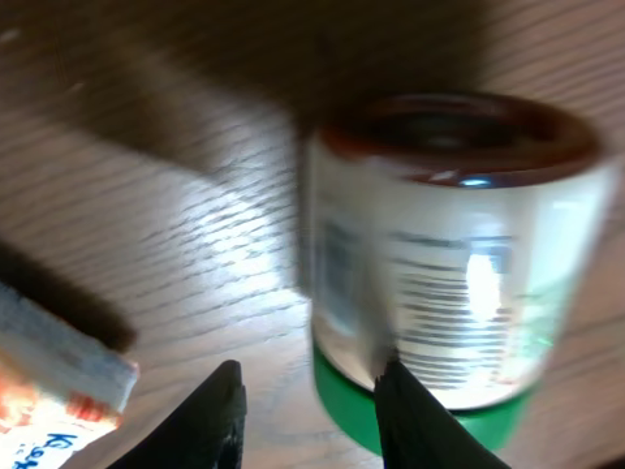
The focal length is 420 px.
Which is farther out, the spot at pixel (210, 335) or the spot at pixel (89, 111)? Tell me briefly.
It's the spot at pixel (210, 335).
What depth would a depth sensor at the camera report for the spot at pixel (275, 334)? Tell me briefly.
Somewhere near 16.3 centimeters.
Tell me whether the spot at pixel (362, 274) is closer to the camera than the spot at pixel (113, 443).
Yes.
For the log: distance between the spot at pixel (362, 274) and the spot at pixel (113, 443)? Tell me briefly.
Around 14.7 centimeters.
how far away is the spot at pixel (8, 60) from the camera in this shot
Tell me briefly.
Roughly 10.3 centimeters.
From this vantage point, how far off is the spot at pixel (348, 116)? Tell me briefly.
About 12.5 centimeters from the camera.
